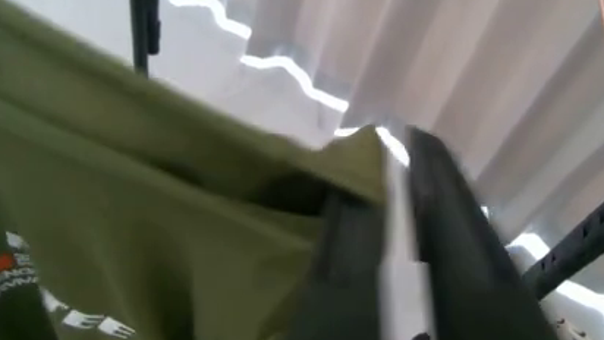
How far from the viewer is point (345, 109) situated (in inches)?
60.87

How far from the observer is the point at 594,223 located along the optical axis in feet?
1.501

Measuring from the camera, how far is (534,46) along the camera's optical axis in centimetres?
106.0

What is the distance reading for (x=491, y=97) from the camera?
1209 millimetres

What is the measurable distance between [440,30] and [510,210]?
53.5cm

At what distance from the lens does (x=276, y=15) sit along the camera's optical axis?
5.011 ft

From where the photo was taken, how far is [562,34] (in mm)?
991

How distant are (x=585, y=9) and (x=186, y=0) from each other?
51.88 inches

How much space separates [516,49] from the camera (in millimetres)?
1097

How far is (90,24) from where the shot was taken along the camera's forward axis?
154.9cm

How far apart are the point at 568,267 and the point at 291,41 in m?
1.263

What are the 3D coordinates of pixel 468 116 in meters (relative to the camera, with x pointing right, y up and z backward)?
(0.465, 0.149, -1.284)

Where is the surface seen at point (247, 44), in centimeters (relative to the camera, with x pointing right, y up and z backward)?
(-18.1, 42.2, -161.6)

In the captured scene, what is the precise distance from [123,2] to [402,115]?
101.2 centimetres

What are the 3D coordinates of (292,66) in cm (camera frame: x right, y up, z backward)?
(-2.9, 35.1, -161.8)

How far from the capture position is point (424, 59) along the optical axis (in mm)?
1292

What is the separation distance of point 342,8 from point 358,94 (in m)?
0.257

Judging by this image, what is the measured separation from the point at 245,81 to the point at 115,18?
0.473 metres
